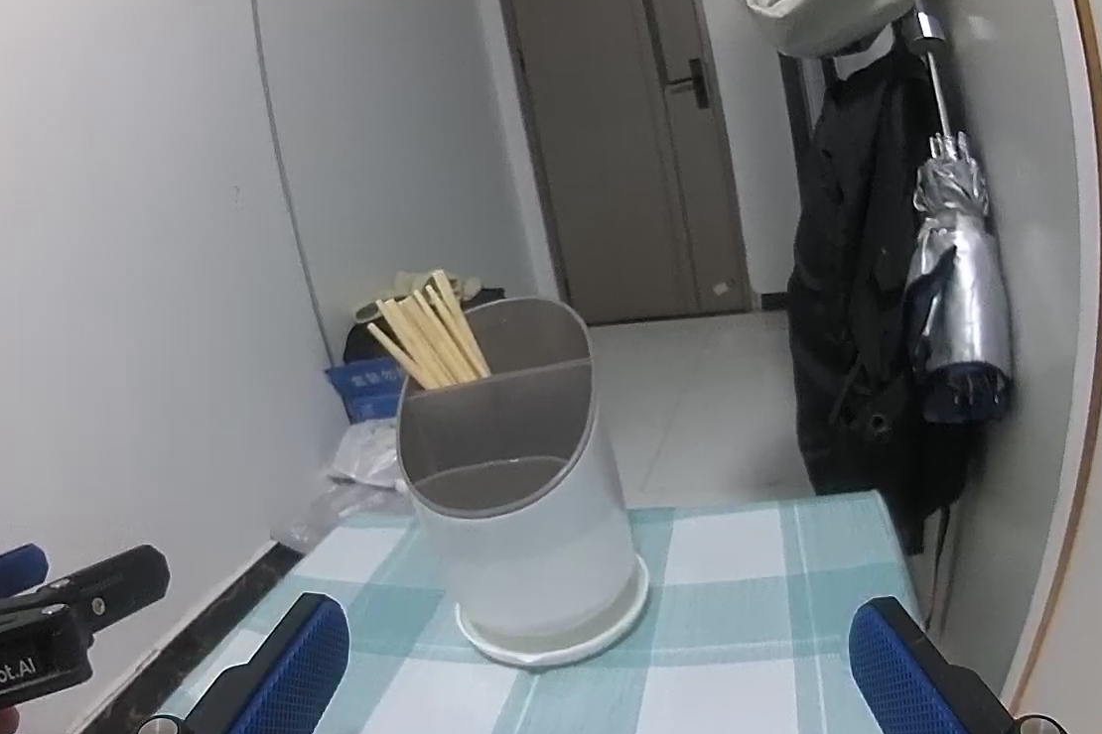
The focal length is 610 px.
How wide does the chopsticks at (434, 342) measure?
A) 9 cm
B) 5 cm
C) 33 cm
D) 17 cm

B) 5 cm

camera to the chopsticks at (434, 342) distance pls
A) 51 cm
B) 33 cm
C) 14 cm
D) 22 cm

B) 33 cm

